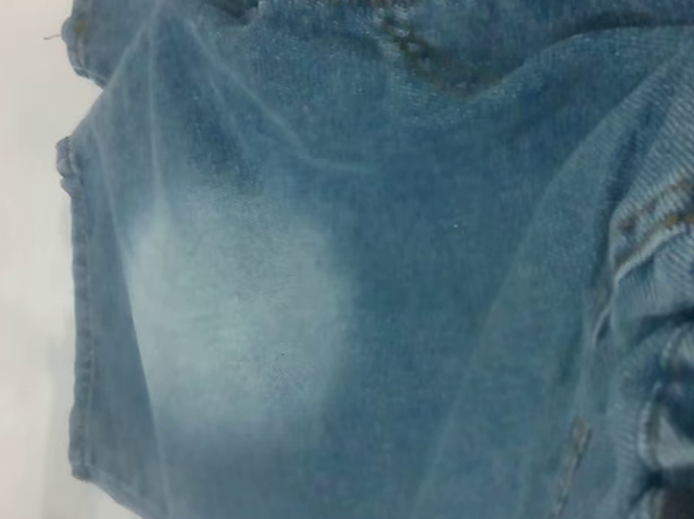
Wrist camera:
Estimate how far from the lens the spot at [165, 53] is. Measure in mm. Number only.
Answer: 364
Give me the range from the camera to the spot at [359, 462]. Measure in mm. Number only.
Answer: 314
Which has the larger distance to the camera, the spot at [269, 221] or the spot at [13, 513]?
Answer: spot at [13, 513]
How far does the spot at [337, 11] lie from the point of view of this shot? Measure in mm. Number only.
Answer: 277
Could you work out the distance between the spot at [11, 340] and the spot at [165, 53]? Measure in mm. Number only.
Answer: 328
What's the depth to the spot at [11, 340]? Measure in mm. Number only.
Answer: 628
